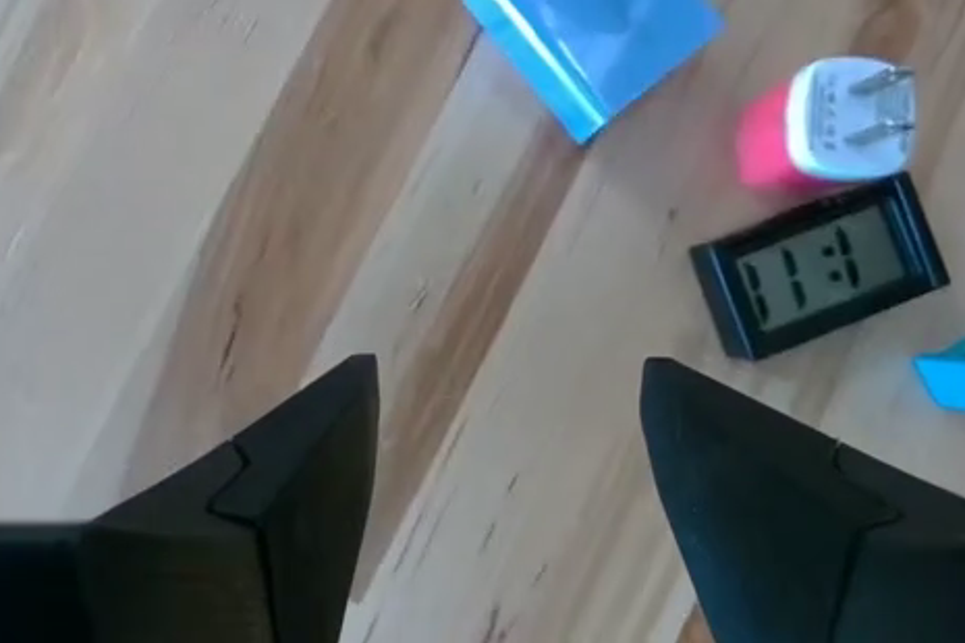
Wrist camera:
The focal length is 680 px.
> If you reflected this image in a mirror held along its bottom edge, would the reflection show the light blue plug block at 588,9 to the right or left of the pink-and-white plug at 831,123?
(A) left (B) right
A
> If an object at the centre and the small black clock at 820,270 were listed from right to left, would the small black clock at 820,270 be listed after or before the centre object?
(A) after (B) before
B
> Would swinging the camera right bring the pink-and-white plug at 831,123 closer to the middle of the image?
(A) yes (B) no
A
> Shifting my gaze from the light blue plug block at 588,9 to the small black clock at 820,270 in this shot, do my eyes move right or left?
(A) right (B) left
A
